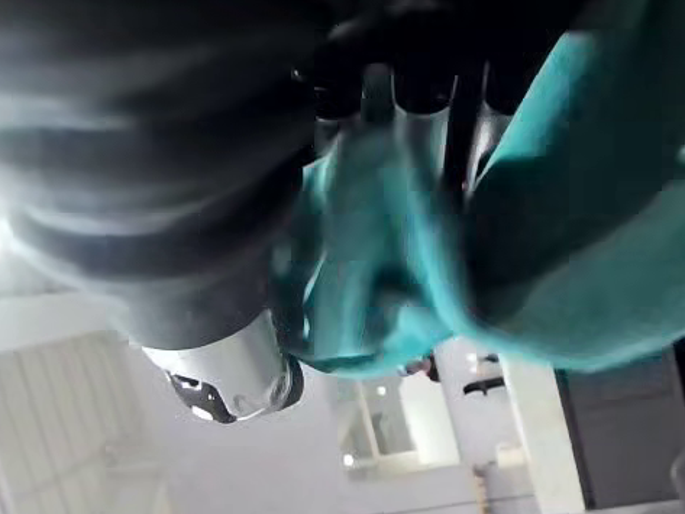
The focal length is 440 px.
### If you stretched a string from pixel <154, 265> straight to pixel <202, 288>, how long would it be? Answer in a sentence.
It's about 1.4 cm.

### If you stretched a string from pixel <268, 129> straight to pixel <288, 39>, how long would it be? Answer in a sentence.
It's about 1.7 cm.

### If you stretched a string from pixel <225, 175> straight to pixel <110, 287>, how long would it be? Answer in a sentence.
It's about 3.9 cm.

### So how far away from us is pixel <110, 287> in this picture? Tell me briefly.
Approximately 10.4 cm.

